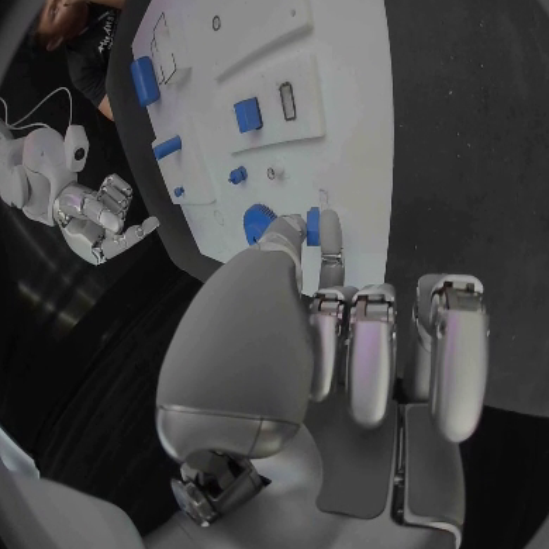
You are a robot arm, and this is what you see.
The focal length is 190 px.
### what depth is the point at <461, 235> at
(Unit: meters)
around 0.101 meters

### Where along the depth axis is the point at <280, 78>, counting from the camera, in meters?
around 0.116 meters

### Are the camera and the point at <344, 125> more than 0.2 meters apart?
no

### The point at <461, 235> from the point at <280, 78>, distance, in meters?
around 0.173 meters

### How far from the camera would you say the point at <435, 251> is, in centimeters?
around 12.2 centimeters

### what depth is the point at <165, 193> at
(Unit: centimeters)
around 39.7 centimeters

